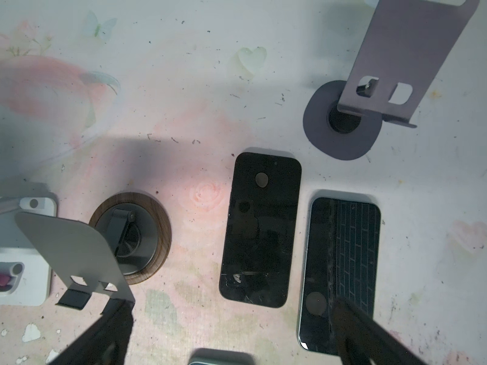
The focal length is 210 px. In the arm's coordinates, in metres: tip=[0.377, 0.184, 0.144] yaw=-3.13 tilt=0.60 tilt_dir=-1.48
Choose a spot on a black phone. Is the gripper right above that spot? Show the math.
Black phone: at (257, 257)
Where the gripper would land: (233, 257)
Gap right in the image: about 0.025 m
Gap up in the image: about 0.000 m
Image right, in the arm's axes = (cos(yaw), sin(yaw)) = (cos(-3.13), sin(-3.13)) = (-1.000, -0.012)
Image up, in the arm's axes = (-sin(yaw), cos(yaw)) = (0.012, -1.000)
Move = gap right * image right + gap up * image up = 0.025 * (-1.000, -0.012) + 0.000 * (0.012, -1.000) = (-0.025, 0.000) m
Target = tip + move = (0.377, 0.184) + (-0.025, 0.000) = (0.352, 0.184) m
Distance to move = sqrt((-0.025)^2 + 0.000^2) = 0.025 m
Lined up (within 0.02 m)? 0.025 >= 0.02, so no
